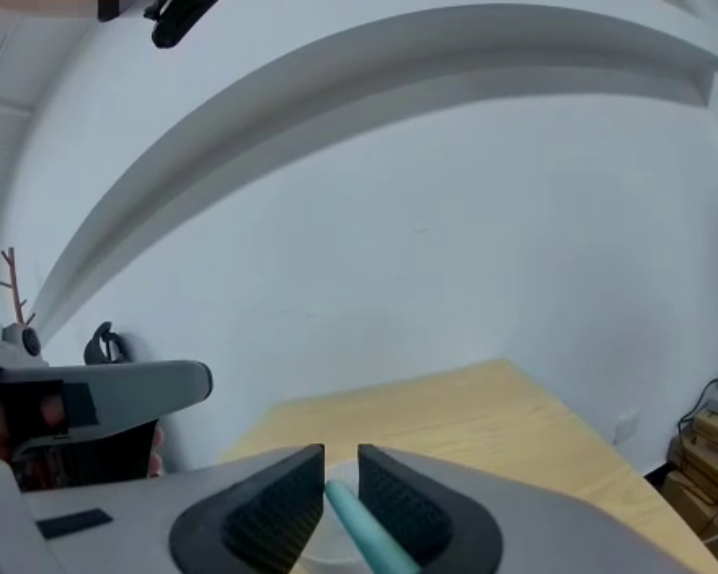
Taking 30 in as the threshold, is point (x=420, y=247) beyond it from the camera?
no
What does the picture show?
A wide-angle view from a gripper holding a teal stick-like object over a light wooden table, with a white wall behind, part of another device held by a hand at left, and cardboard boxes at right.
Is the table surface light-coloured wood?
Yes, it looks like pale wood.
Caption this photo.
A gripper with black finger pads reaches over a wooden table beside a plain wall.
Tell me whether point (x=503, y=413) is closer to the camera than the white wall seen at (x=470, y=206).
yes
